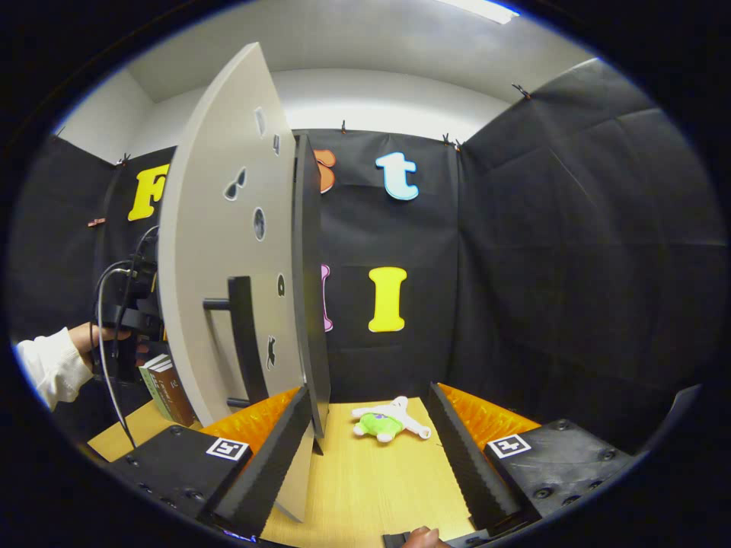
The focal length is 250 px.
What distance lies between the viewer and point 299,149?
0.669ft

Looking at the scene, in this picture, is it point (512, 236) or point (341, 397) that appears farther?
point (341, 397)

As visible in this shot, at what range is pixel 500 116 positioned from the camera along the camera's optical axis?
0.311m

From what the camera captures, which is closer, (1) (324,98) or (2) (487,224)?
(2) (487,224)

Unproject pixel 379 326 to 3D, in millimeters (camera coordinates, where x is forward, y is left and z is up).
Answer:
(439, -26, -110)

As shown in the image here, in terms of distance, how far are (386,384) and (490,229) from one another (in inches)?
15.16

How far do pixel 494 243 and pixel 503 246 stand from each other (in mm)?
24

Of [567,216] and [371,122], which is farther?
[371,122]

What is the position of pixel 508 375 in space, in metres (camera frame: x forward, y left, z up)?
(0.314, -0.228, -0.183)

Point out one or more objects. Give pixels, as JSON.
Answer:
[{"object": "door", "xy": [221, 266]}, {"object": "table", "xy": [372, 495]}]

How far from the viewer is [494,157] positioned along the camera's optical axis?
1.160 feet

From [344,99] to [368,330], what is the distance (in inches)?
25.88

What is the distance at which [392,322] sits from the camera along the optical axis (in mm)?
443

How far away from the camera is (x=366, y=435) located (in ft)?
0.871

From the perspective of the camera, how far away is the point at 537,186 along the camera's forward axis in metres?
0.267

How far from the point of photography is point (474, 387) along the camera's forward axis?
1.274 ft

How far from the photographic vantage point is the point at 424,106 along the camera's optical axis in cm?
53.1

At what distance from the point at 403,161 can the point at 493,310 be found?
367 mm
